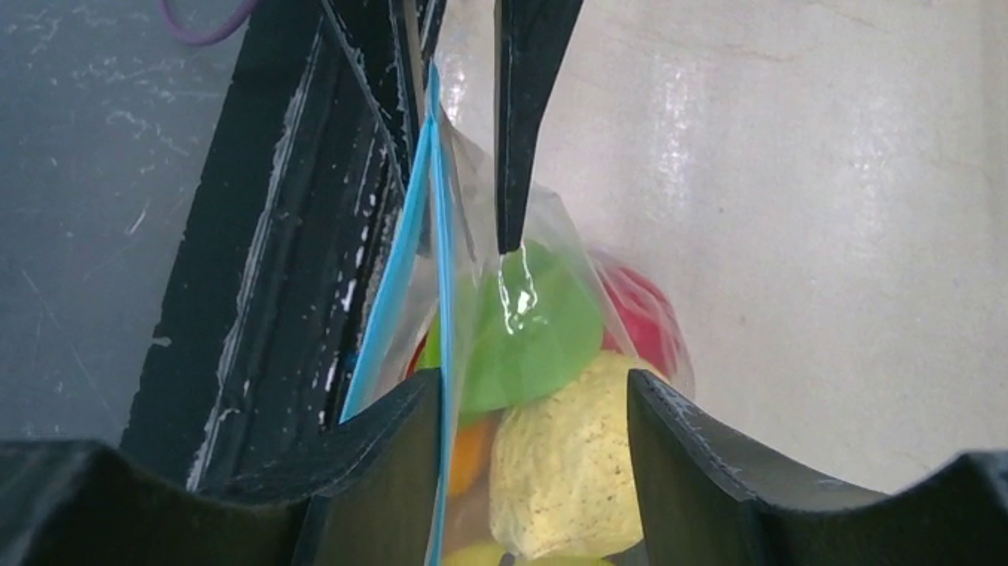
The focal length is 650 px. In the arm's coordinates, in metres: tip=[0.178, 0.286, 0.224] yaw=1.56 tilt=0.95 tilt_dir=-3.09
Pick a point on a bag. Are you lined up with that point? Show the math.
Bag: at (535, 323)
Going straight down, the gripper lands at: (554, 368)
Offset right in the image: about -0.005 m
Offset up in the image: about 0.015 m
Image right, in the arm's axes = (cos(yaw), sin(yaw)) = (cos(1.56), sin(1.56)) = (0.011, 1.000)
Image up, in the arm's axes = (-sin(yaw), cos(yaw)) = (-1.000, 0.011)
Move = offset right * image right + offset up * image up = -0.005 * (0.011, 1.000) + 0.015 * (-1.000, 0.011) = (-0.015, -0.005) m
New position = tip + move = (0.178, 0.286) + (-0.015, -0.005) = (0.163, 0.281) m
Length of the move = sqrt((-0.015)^2 + (-0.005)^2) = 0.016 m
Lined up (within 0.02 m)? 0.016 < 0.02, so yes
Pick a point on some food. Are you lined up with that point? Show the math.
Food: at (562, 469)
Going straight down, the gripper lands at: (554, 368)
Offset right in the image: about 0.002 m
Offset up in the image: about -0.034 m
Image right, in the arm's axes = (cos(yaw), sin(yaw)) = (cos(1.56), sin(1.56)) = (0.011, 1.000)
Image up, in the arm's axes = (-sin(yaw), cos(yaw)) = (-1.000, 0.011)
Move = offset right * image right + offset up * image up = 0.002 * (0.011, 1.000) + (-0.034) * (-1.000, 0.011) = (0.034, 0.002) m
New position = tip + move = (0.178, 0.286) + (0.034, 0.002) = (0.212, 0.288) m
Length of the move = sqrt(0.034^2 + 0.002^2) = 0.034 m
Lined up (within 0.02 m)? 0.034 >= 0.02, so no
